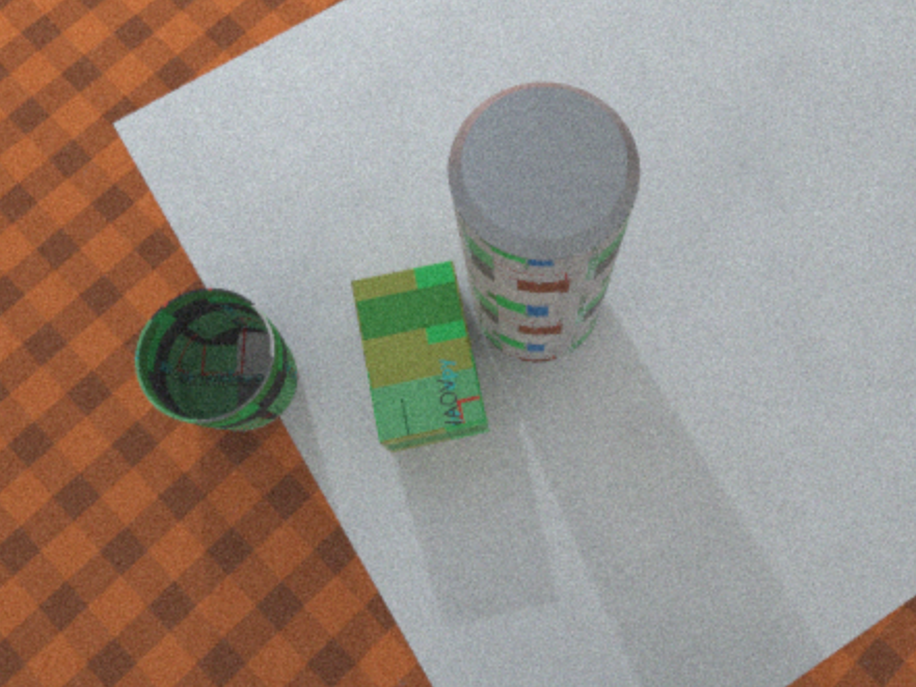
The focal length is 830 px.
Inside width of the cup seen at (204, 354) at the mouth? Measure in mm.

Around 48 mm

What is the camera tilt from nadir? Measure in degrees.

Around 15 deg

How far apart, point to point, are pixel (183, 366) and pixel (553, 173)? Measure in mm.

Around 191 mm

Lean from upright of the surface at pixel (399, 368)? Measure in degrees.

Around 90 deg

